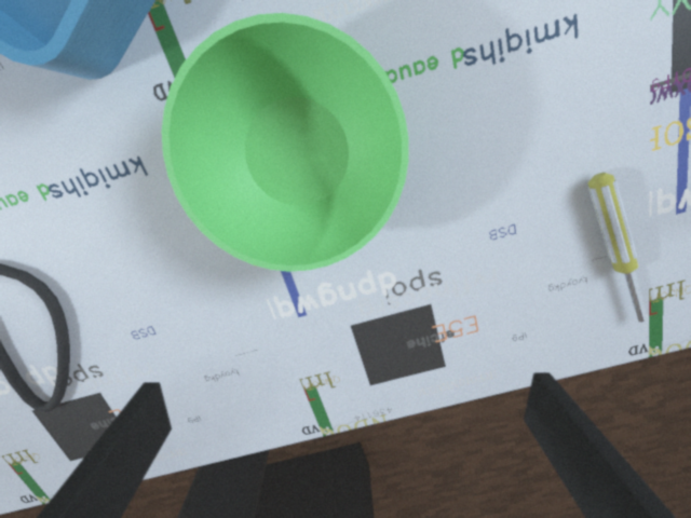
What's nearer the camera in this picture, the bowl located at x=285, y=141 or the point at x=238, y=311?
=> bowl located at x=285, y=141
The screwdriver located at x=615, y=230 is further than the point at x=156, y=27 by how much? Use mm. Just the number.
=> 25
Compute the depth of the point at x=674, y=424 in camera coordinates. Use mm. Just the number.
=> 1464
How far away does the point at x=629, y=114 sit from the point where this was shot? Use mm. Just the number.
=> 177
The point at x=180, y=101 is how far from the camera? Use mm. Just the number.
=> 139
